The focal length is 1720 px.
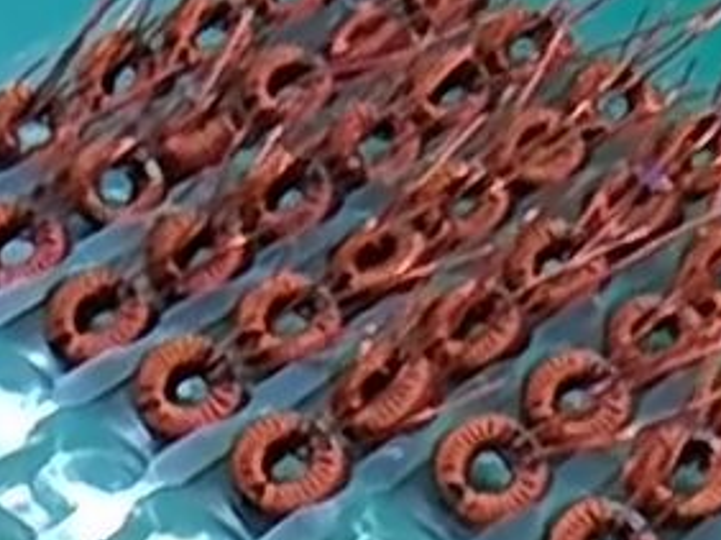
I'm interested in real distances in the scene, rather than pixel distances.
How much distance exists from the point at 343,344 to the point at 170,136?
0.090 metres

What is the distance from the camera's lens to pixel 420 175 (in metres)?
0.481

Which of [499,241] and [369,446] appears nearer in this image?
[369,446]

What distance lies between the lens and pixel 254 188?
46.9cm

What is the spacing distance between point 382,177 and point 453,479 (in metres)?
0.106

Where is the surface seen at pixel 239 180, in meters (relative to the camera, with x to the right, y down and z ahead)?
(-0.033, -0.024, 0.469)

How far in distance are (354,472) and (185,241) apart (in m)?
0.085

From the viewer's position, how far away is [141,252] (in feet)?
1.478

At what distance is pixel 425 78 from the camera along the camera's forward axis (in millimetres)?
510

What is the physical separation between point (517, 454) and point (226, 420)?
0.071 m

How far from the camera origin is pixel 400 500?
1.332ft

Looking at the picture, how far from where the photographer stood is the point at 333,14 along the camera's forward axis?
533 mm

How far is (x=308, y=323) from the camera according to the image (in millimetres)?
438

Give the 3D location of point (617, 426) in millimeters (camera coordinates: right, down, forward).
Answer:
(63, 38, 421)

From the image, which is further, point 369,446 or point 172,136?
point 172,136

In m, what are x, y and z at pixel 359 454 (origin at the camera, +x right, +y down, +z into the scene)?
(0.000, 0.044, 0.408)

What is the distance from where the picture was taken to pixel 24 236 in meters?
0.453

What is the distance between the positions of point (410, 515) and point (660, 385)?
74 millimetres

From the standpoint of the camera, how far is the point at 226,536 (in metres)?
0.399

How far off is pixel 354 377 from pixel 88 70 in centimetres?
12.9
